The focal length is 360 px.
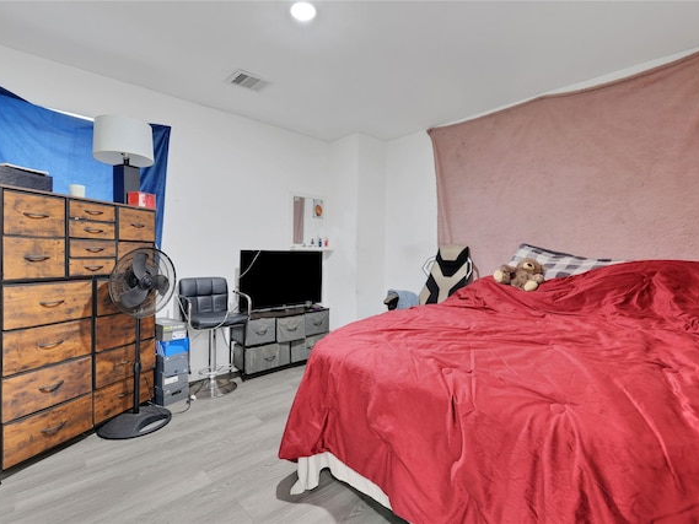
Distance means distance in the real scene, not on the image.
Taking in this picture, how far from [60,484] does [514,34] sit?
3598 millimetres

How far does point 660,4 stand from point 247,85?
2730 mm

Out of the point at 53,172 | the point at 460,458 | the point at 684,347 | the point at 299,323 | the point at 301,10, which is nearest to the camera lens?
the point at 460,458

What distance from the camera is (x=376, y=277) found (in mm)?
4332

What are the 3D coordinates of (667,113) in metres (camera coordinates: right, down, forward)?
(2.21, -1.03, 2.56)

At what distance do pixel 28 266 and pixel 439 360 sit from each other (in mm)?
2147

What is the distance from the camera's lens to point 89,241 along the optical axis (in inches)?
85.5

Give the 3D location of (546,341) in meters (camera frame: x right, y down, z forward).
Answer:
(0.88, 0.36, 1.64)

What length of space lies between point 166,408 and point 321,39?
2.78 meters

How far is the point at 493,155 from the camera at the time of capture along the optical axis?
3447 mm

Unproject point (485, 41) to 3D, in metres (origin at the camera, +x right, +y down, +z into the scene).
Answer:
(0.89, -1.45, 2.38)

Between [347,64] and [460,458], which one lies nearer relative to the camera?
[460,458]

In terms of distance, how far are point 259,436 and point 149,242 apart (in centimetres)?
156

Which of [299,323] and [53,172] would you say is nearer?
[53,172]

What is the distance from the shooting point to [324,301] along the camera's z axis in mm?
4333

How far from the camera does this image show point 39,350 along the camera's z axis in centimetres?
190

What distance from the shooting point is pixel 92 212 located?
219 cm

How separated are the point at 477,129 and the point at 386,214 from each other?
1.37 m

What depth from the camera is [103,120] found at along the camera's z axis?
2.37m

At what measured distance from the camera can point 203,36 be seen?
7.48 ft

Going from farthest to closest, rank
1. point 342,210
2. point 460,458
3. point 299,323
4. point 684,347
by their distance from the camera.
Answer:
1. point 342,210
2. point 299,323
3. point 684,347
4. point 460,458

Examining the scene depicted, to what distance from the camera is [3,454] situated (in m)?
1.73

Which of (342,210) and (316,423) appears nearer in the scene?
(316,423)
